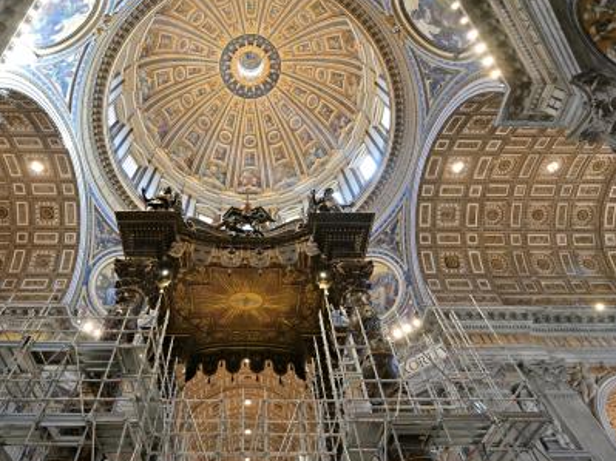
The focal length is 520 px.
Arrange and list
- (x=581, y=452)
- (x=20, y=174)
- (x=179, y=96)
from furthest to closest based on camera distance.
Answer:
(x=179, y=96) → (x=20, y=174) → (x=581, y=452)

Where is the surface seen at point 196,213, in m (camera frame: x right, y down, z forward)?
(-4.34, -0.66, 19.64)

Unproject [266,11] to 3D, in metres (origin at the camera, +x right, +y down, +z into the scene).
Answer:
(-1.85, -9.49, 22.25)

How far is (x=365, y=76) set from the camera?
2069cm

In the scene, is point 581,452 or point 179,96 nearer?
point 581,452

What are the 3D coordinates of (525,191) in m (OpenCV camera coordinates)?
(6.36, -1.14, 15.98)

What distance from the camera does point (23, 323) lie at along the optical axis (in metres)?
13.0

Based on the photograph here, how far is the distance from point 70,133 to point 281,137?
11191 millimetres

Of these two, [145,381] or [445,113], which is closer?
[145,381]

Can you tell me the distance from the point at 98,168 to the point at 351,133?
10189mm

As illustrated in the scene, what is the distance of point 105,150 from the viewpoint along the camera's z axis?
51.6ft

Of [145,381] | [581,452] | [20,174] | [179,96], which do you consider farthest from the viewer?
[179,96]

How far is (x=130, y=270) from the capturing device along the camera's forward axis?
9.30 metres

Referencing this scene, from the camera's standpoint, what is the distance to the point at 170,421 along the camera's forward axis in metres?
8.06

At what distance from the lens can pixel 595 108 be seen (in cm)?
692

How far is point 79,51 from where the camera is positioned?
45.9 feet

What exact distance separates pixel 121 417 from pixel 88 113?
11641mm

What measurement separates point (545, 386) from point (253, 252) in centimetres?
773

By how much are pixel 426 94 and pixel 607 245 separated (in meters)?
7.09

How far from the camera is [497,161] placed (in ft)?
50.8

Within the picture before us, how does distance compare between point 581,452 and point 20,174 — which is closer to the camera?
point 581,452

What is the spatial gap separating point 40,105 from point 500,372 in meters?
13.3

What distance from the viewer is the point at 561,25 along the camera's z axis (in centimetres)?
697
